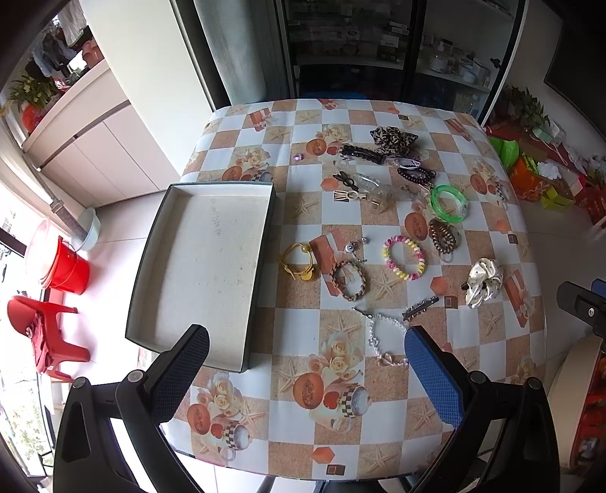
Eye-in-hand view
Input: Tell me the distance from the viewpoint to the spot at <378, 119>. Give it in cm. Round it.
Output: 46cm
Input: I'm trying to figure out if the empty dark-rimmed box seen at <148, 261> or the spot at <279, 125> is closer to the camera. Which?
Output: the empty dark-rimmed box seen at <148, 261>
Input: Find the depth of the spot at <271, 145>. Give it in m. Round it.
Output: 0.44m
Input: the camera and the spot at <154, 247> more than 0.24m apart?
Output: yes
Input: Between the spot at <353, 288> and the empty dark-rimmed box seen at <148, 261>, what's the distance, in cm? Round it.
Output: 34cm
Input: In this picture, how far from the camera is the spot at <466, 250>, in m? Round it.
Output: 0.33m
